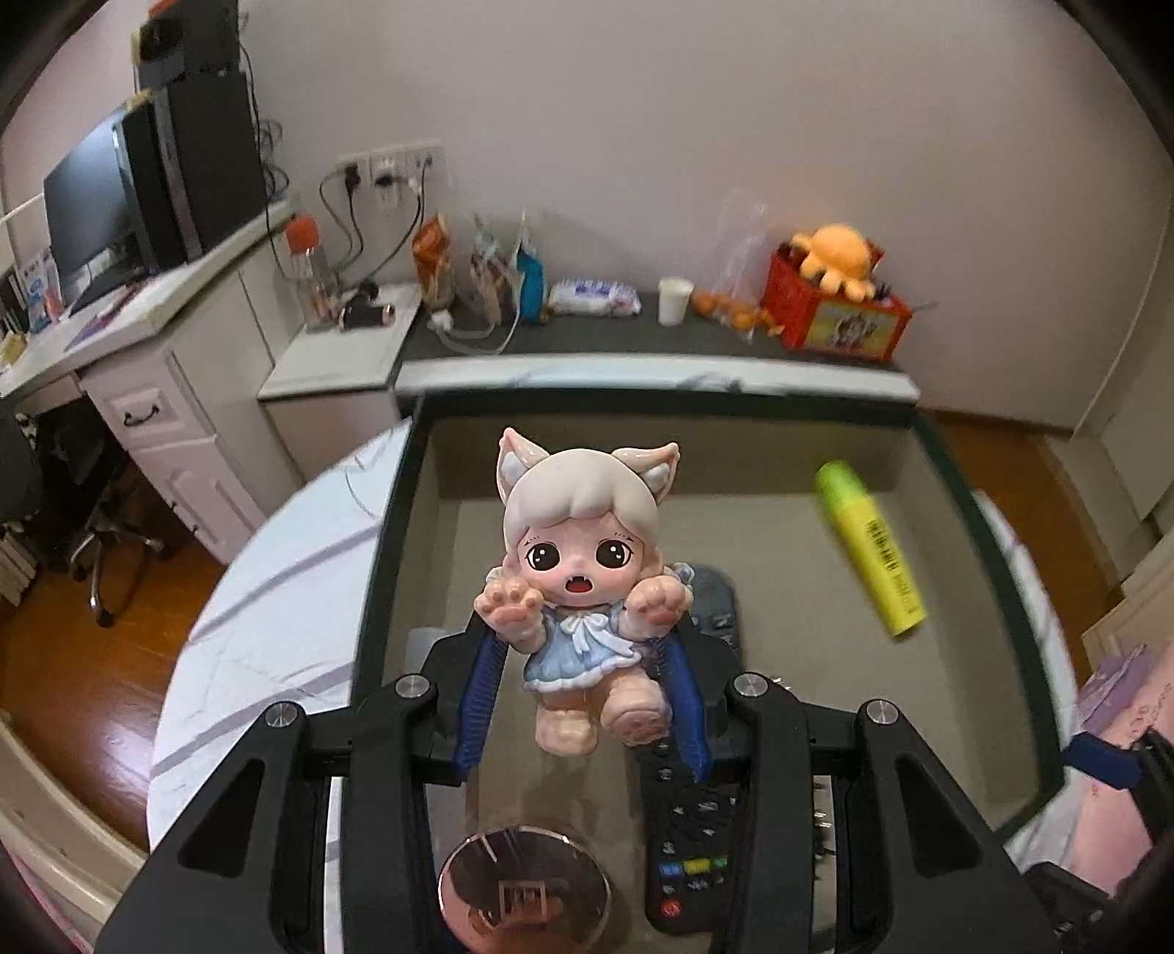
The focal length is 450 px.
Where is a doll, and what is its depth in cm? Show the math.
Position in the image: (580, 594)
Opposite edges: (485, 587), (690, 606)
Size in the image = √((690 − 485)² + (606 − 587)²) = 206 px
Real size ≈ 4.5 cm
Depth = focal length × real size ÷ size in the image = 450 × 4.5 ÷ 206 = 9.8 cm
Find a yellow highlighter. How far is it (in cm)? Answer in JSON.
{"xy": [853, 514], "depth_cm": 20.7}
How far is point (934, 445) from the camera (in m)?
0.20
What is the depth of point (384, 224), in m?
0.83
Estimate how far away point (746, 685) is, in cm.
7.4
